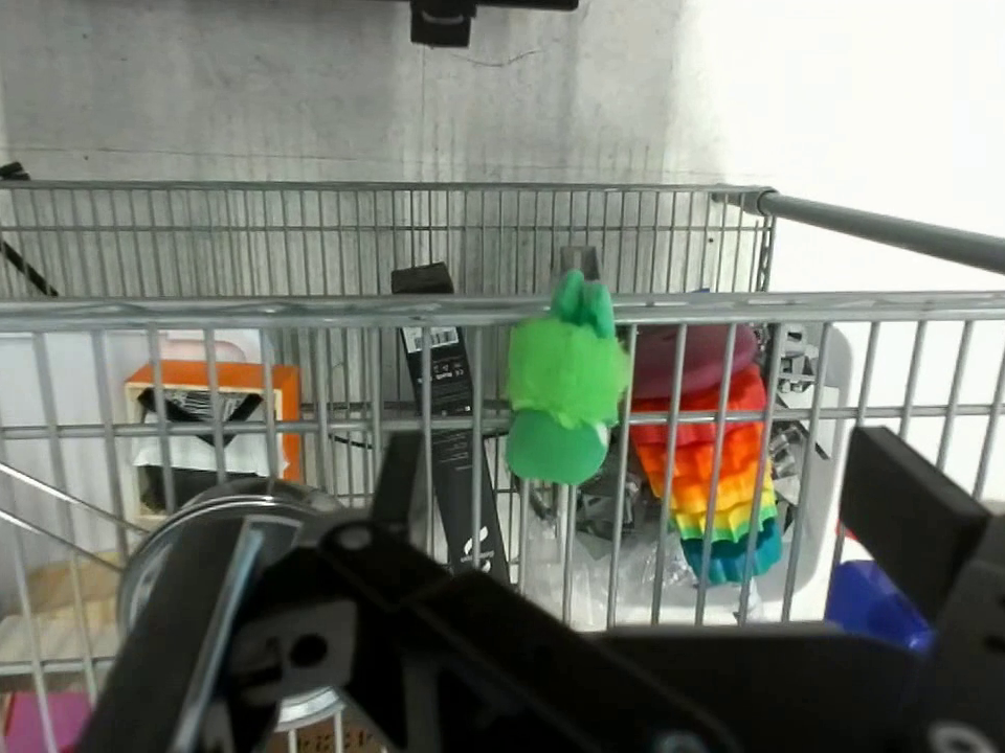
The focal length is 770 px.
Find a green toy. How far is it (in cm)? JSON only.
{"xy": [563, 367], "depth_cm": 29.7}
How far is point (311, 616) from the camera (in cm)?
10.0
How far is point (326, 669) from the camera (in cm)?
9.5
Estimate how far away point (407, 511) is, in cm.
12.3
